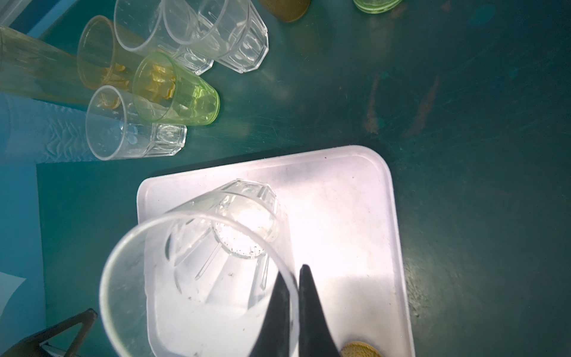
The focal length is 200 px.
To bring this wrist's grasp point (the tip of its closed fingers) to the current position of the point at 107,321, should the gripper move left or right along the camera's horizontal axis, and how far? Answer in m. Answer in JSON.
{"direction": "left", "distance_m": 0.076}

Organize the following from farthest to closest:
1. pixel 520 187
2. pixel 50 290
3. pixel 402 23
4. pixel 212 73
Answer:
pixel 50 290, pixel 212 73, pixel 402 23, pixel 520 187

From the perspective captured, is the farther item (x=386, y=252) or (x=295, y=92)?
(x=295, y=92)

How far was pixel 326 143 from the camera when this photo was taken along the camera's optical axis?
22.7 cm

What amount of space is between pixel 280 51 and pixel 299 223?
19.9 cm

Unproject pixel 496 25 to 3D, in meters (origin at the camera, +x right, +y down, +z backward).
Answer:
(0.181, -0.111, -0.172)

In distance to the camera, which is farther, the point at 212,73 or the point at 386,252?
the point at 212,73

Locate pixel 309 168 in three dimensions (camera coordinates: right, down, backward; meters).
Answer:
(0.026, 0.005, -0.232)

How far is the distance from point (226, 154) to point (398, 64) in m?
0.23

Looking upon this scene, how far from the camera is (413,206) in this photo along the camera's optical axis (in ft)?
0.64

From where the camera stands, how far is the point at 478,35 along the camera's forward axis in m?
0.18

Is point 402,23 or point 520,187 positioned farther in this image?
point 402,23

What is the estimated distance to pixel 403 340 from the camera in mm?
194

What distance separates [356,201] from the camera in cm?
21.2

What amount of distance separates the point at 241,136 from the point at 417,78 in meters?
0.21

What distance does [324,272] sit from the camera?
8.84 inches

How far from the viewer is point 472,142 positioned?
177 millimetres

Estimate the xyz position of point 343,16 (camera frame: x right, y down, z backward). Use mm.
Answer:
(62, -153, -221)

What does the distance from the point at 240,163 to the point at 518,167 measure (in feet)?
0.89

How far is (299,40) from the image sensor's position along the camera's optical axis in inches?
9.47

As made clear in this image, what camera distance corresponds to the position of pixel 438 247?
7.31 inches

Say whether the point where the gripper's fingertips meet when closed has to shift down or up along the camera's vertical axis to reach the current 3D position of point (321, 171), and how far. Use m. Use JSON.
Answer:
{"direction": "up", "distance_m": 0.042}

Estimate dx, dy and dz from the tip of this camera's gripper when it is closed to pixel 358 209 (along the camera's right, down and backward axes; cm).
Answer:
(7.6, -0.5, -11.7)

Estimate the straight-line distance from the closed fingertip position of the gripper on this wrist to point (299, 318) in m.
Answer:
0.03

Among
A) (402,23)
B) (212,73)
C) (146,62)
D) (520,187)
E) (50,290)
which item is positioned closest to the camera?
(520,187)

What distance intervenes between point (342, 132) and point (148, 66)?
0.766ft

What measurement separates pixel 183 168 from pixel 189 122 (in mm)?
88
